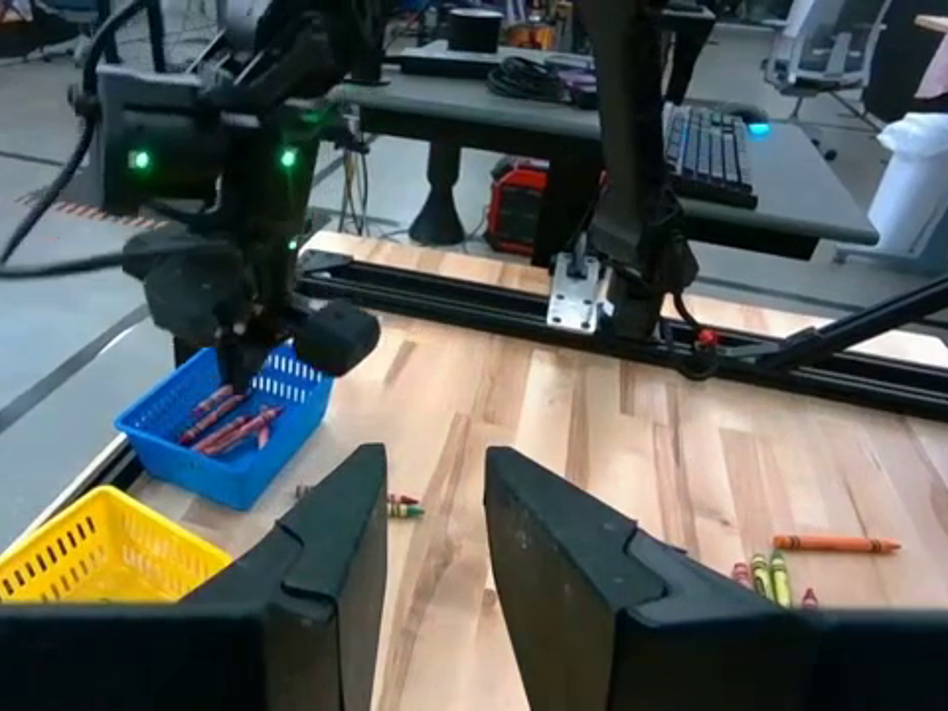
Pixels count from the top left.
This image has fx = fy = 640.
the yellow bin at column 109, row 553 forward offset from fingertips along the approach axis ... 24.8 cm.
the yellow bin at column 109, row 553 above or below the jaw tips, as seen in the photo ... Below.
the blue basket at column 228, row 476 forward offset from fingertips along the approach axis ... 28.6 cm.
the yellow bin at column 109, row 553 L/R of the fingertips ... Left.
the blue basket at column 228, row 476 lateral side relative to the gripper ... Left.
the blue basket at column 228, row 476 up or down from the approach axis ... Down.
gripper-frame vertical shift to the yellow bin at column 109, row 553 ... Down by 20.3 cm.
